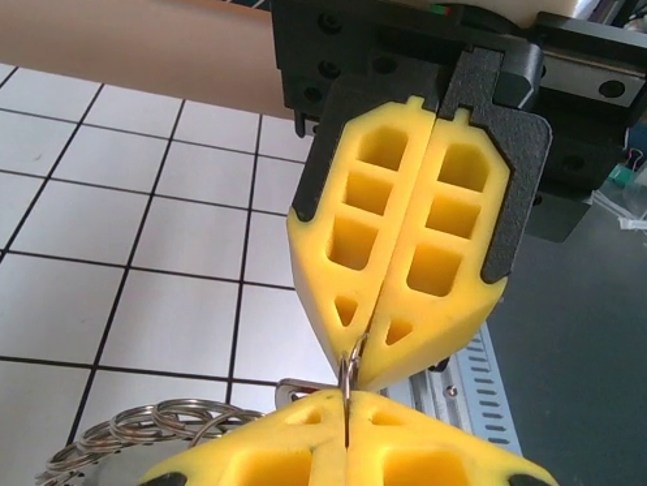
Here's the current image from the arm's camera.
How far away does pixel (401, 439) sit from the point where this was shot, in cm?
7.3 cm.

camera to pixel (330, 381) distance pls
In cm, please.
42.2 cm.

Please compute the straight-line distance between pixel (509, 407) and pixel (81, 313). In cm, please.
36.6 cm.

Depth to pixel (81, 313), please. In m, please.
0.414 m.

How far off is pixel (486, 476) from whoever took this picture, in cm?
6.4 cm.

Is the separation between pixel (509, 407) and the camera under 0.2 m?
No.

